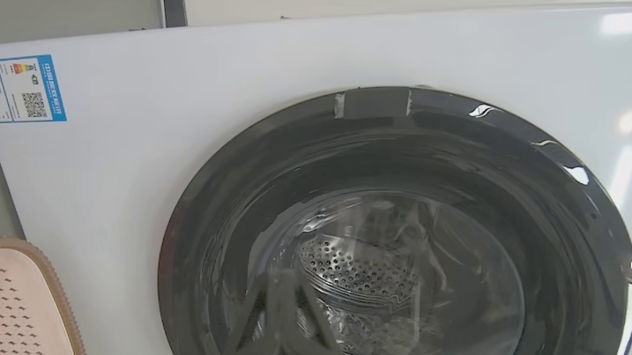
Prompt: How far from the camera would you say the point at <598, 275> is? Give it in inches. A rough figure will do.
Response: 16

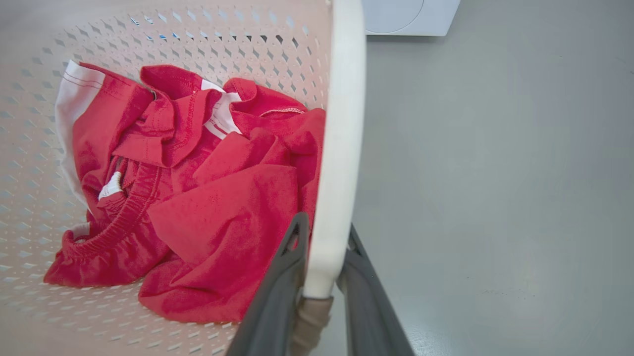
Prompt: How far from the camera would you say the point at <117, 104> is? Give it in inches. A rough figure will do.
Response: 7

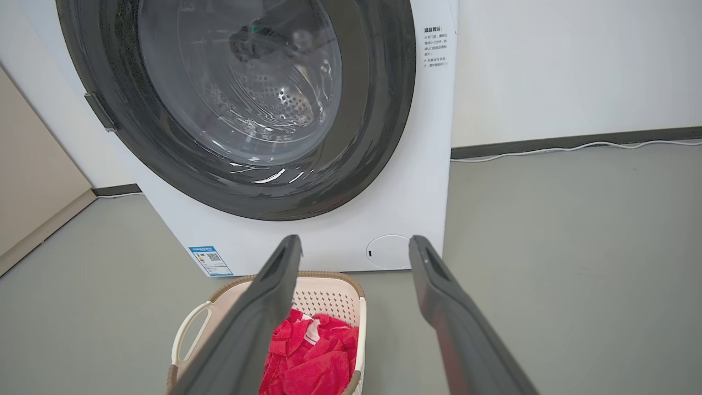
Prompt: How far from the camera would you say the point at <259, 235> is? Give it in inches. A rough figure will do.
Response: 21

